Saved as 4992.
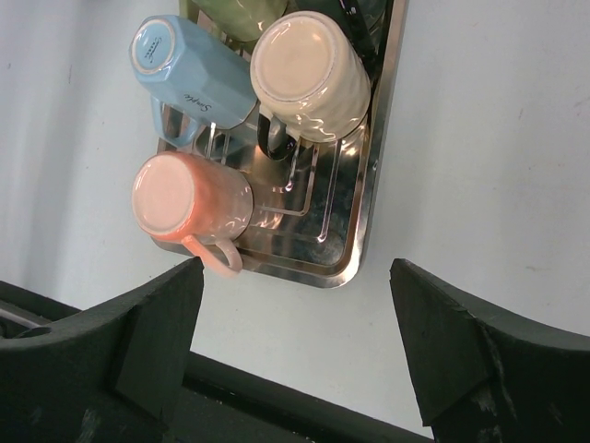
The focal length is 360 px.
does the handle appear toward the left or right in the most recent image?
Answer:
left
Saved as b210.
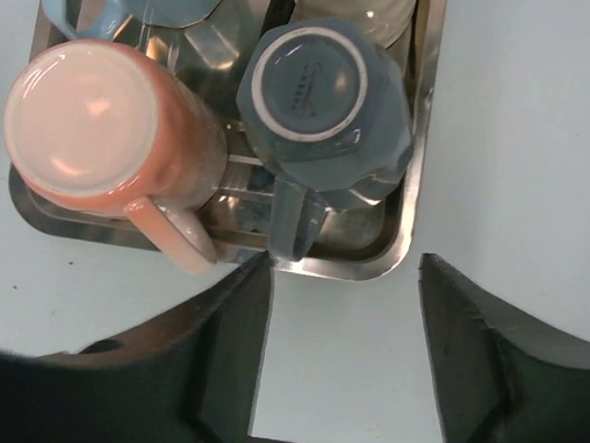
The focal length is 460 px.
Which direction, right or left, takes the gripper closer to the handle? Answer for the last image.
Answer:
left
